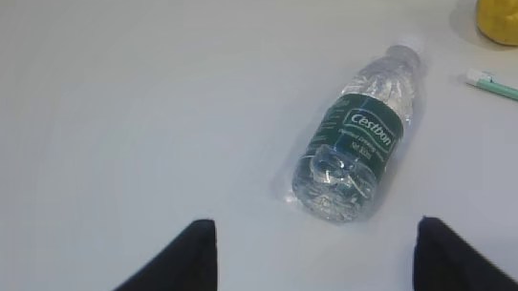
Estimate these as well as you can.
1. If the photo were rotated 180 degrees, which side would the pear at pixel (514, 10) end up on, left or right?
left
2. If the two objects switched spots, which would shift left in the camera's view, the pear at pixel (514, 10) or the bottle at pixel (338, 173)?
the pear
